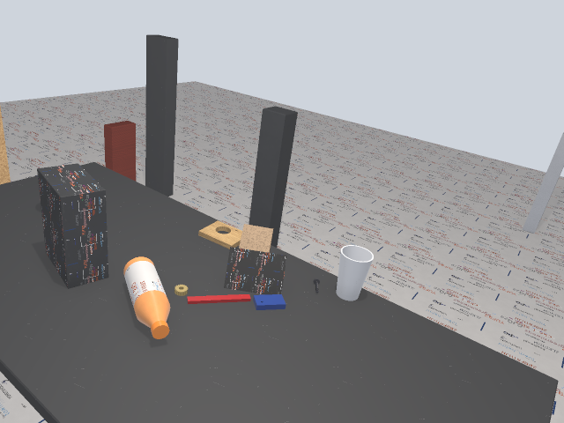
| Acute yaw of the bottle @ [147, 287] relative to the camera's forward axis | 31 degrees |
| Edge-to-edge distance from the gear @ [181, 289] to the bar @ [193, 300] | 14mm |
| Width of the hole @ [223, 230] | 40mm |
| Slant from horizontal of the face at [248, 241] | 40 degrees |
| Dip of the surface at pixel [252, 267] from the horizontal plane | 57 degrees |
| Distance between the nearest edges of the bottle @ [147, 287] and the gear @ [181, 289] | 35mm |
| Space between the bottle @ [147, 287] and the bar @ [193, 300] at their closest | 50mm |
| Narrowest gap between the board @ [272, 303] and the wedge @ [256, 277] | 7mm |
